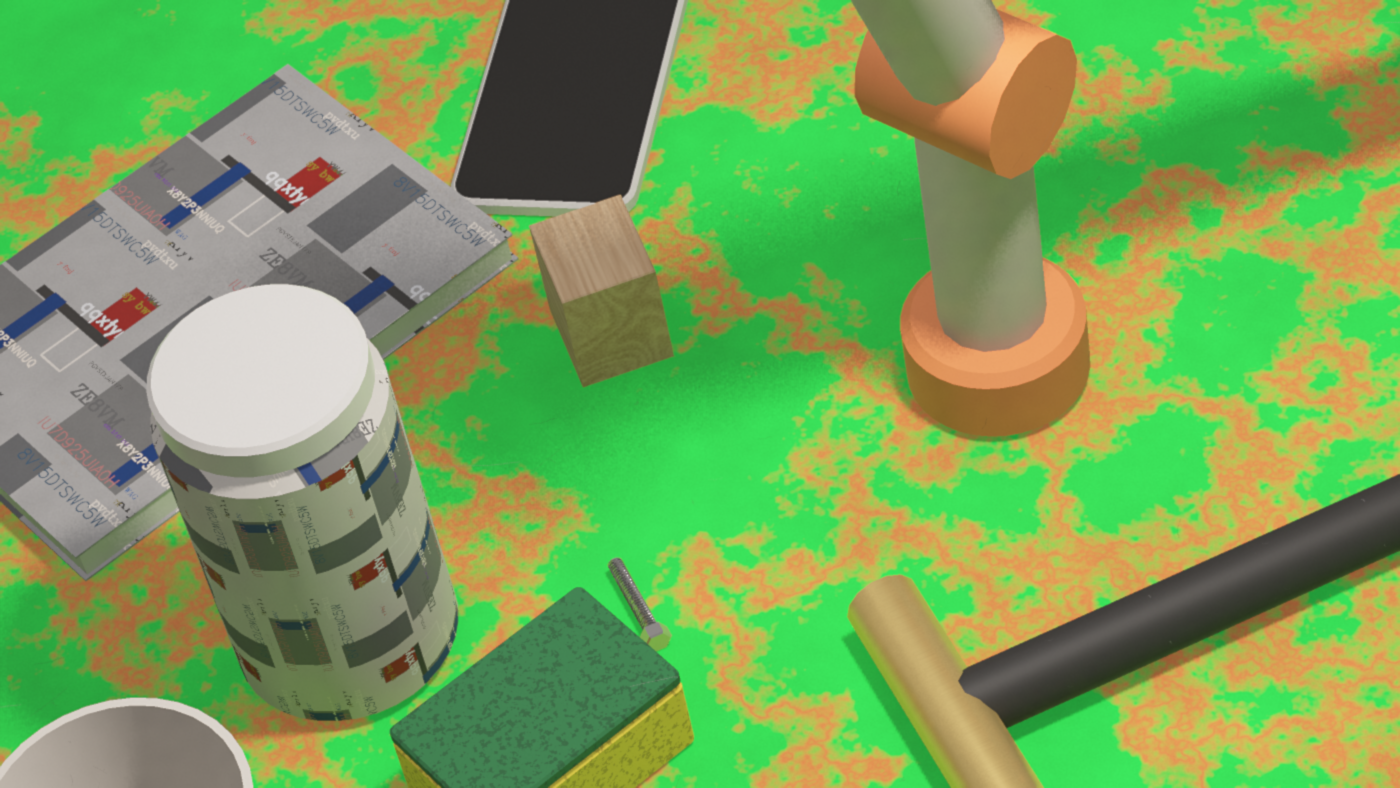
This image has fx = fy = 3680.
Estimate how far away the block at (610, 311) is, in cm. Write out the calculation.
Real span ≈ 6.4 cm
Edge pixels: (575, 210), (630, 370)
Span in pixels = √((630 − 575)² + (370 − 210)²) = 169 px
Distance from the camera = focal length × real span / span in pixels = 3680 × 6.4 / 169 = 139.4 cm
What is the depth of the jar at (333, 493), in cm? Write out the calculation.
Real span ≈ 8.0 cm
Edge pixels: (190, 537), (416, 468)
Span in pixels = √((416 − 190)² + (537 − 468)²) = 236 px
Distance from the camera = focal length × real span / span in pixels = 3680 × 8.0 / 236 = 124.7 cm
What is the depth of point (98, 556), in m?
1.367
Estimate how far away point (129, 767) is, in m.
1.226
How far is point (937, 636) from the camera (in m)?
1.268
